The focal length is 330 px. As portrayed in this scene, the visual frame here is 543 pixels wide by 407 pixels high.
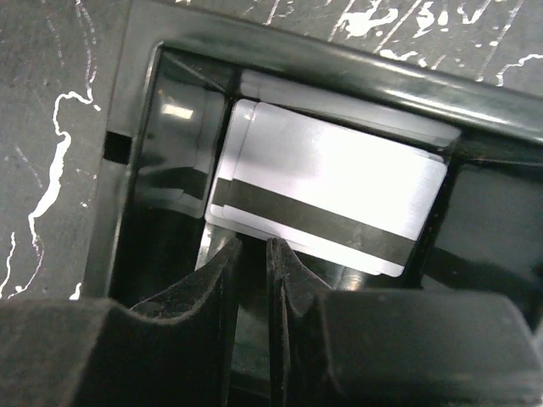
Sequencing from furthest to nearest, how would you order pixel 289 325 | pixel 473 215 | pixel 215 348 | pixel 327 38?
pixel 327 38, pixel 473 215, pixel 215 348, pixel 289 325

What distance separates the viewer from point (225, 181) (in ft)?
0.490

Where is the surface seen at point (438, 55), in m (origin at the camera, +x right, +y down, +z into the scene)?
(0.070, -0.063, 0.138)

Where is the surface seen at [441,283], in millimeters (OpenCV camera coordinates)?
(68, 31, 133)

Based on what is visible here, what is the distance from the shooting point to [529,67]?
0.445 feet

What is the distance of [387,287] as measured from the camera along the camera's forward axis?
0.158 meters

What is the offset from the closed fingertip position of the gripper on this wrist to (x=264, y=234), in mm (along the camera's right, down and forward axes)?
(5, -4, 4)

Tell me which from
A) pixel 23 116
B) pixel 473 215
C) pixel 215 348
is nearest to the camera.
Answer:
pixel 215 348

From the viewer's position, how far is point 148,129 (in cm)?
8.2

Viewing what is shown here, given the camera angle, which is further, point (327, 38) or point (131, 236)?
point (327, 38)

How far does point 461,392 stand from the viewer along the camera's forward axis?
0.029 m

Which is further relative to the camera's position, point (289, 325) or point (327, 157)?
point (327, 157)

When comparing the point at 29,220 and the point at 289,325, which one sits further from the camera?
the point at 29,220

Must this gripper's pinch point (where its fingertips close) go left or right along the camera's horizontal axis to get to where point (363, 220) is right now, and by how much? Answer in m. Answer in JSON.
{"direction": "right", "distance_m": 0.049}

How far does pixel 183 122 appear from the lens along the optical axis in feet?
0.340

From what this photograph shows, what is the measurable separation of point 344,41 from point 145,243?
0.114m

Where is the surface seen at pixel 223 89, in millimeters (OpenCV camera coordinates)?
(-19, -46, 130)

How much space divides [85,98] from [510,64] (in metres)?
0.189

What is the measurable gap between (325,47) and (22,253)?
0.191 meters

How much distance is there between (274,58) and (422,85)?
0.032 meters

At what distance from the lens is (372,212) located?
0.147 m

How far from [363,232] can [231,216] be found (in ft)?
0.197

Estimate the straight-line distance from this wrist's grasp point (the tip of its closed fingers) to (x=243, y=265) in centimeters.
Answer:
1.7

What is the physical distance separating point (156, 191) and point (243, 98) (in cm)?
6.3

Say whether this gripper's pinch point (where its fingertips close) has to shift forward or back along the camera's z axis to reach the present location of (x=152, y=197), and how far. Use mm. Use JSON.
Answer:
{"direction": "back", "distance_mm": 52}

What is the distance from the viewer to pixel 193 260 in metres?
0.161

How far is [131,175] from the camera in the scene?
0.083m
